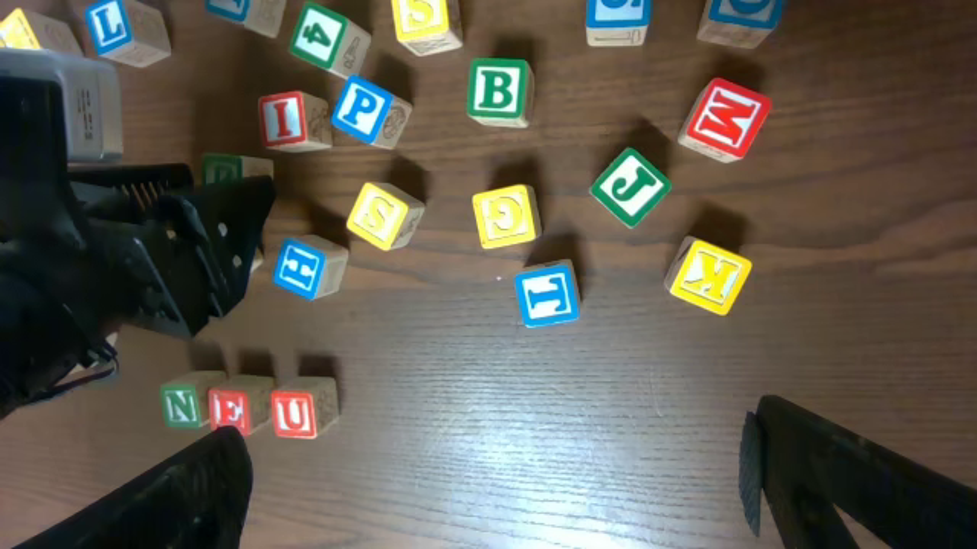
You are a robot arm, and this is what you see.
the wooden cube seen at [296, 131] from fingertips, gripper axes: Left by 0.110m, up by 0.026m, forward by 0.223m.
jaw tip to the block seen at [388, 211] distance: 0.205m.
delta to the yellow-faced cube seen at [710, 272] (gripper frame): Right by 0.111m, down by 0.030m, forward by 0.152m.
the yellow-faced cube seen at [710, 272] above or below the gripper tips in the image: Above.
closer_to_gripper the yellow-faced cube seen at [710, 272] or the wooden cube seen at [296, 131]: The yellow-faced cube.
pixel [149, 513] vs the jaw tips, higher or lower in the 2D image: Lower.
